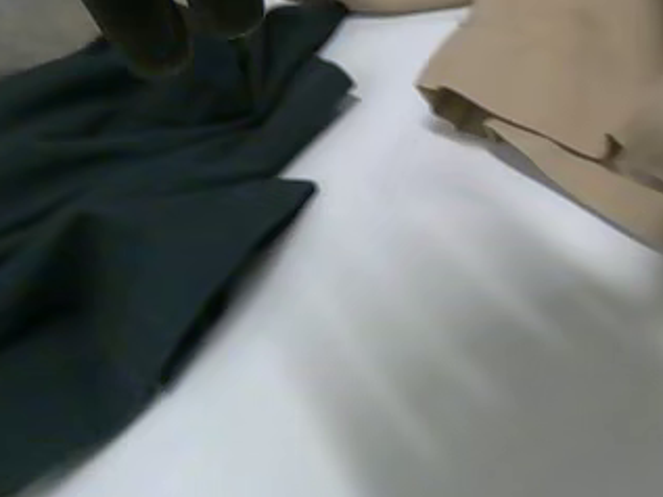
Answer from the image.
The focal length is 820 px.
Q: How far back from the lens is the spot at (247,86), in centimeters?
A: 43.1
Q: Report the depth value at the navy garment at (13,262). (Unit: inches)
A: 14.1
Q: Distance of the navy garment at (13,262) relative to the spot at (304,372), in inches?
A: 5.6
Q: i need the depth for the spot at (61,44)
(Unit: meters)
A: 0.648
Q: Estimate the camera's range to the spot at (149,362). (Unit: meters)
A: 0.327
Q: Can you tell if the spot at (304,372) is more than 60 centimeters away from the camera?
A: no
